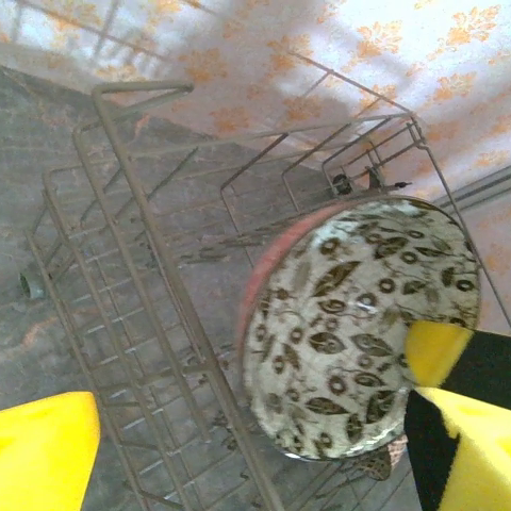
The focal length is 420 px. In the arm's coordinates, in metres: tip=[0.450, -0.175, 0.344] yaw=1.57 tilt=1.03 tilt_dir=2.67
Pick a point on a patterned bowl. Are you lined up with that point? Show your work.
Patterned bowl: pixel (336, 293)
Where the gripper would land if lowered vertically: (9, 433)
Error right in the picture ~ 0.095 m
Error up in the picture ~ 0.062 m
Picture right, in the arm's axes = (cos(yaw), sin(yaw)) = (cos(1.57), sin(1.57)) = (0.001, 1.000)
Picture up, in the arm's axes = (-sin(yaw), cos(yaw)) = (-1.000, 0.001)
Move = error right * picture right + error up * picture up = 0.095 * (0.001, 1.000) + 0.062 * (-1.000, 0.001) = (-0.062, 0.095) m
Goal = tip + move = (0.450, -0.175) + (-0.062, 0.095) = (0.388, -0.080) m
Distance to move = sqrt((-0.062)**2 + 0.095**2) = 0.113 m
Lined up (within 0.02 m)? 0.113 >= 0.02, so no
